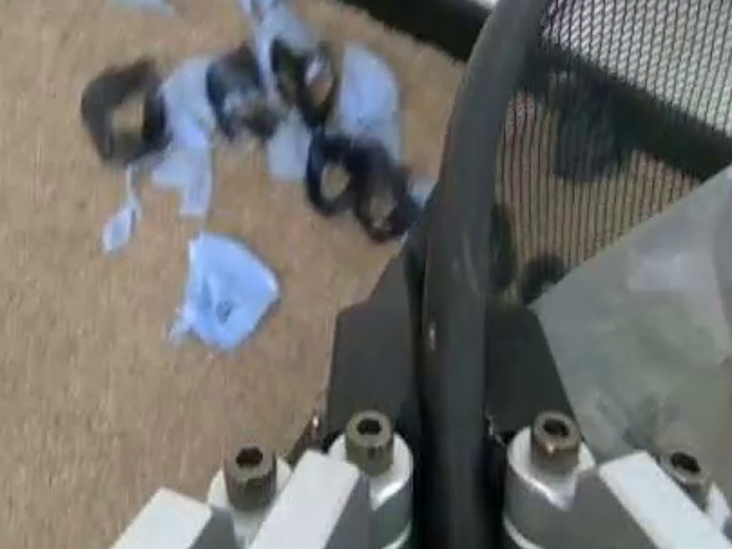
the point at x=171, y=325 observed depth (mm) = 374
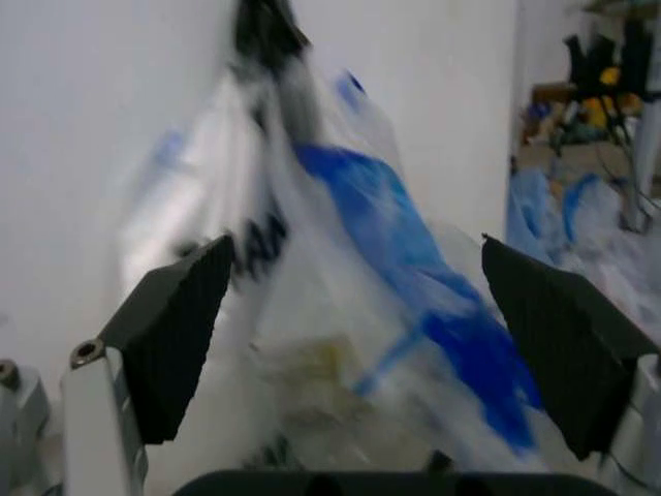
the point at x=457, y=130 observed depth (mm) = 509
